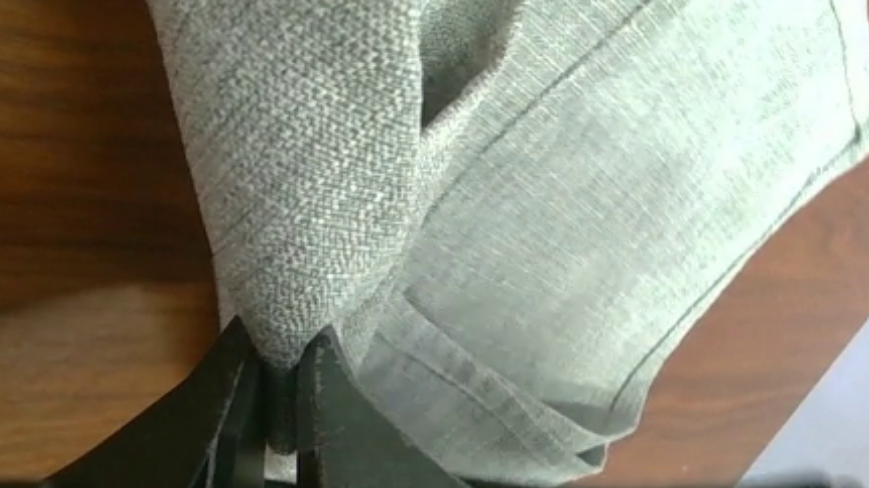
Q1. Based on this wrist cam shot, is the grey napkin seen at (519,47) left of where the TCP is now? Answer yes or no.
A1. No.

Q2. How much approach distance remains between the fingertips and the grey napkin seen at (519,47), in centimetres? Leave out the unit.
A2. 6.5

